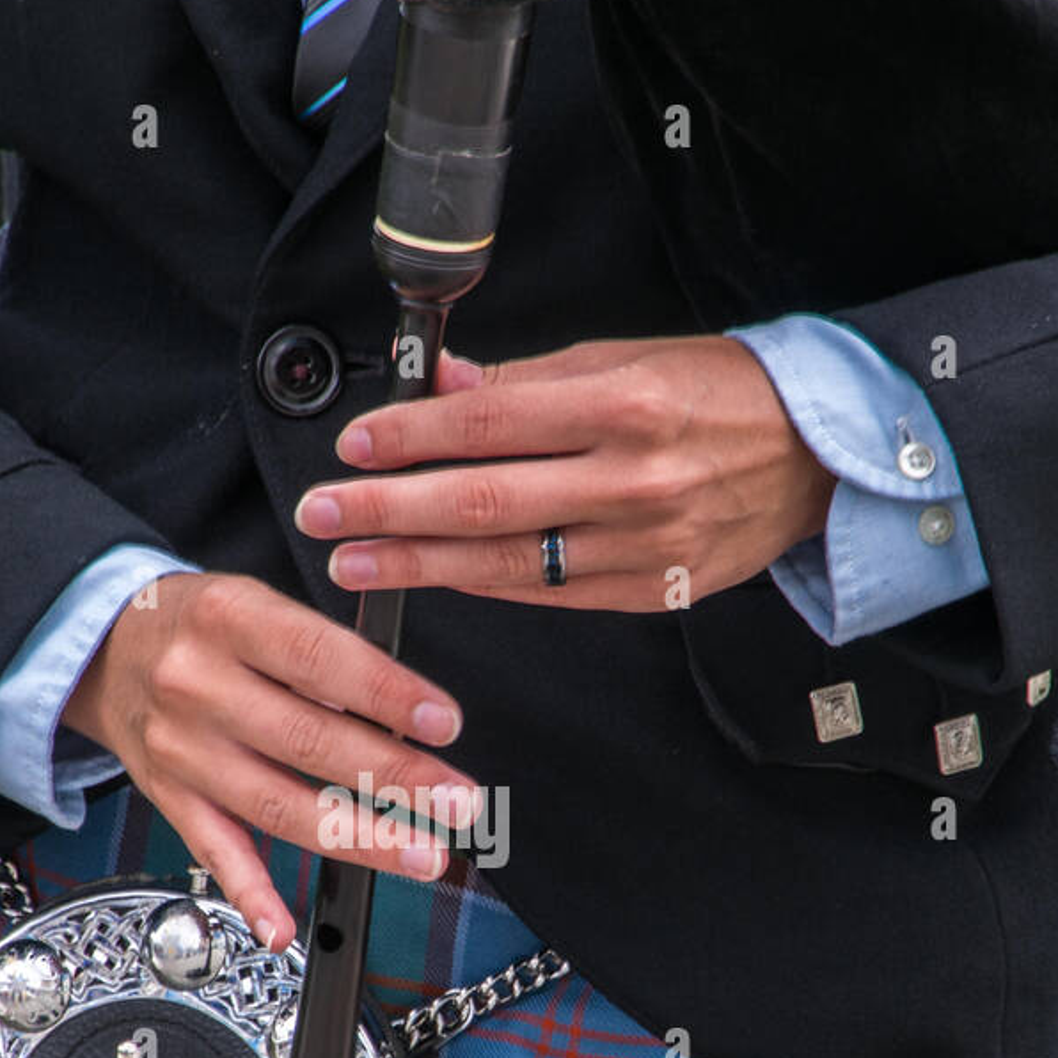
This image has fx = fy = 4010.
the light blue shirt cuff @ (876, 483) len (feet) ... 0.3
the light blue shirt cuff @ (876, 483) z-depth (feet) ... 4.0
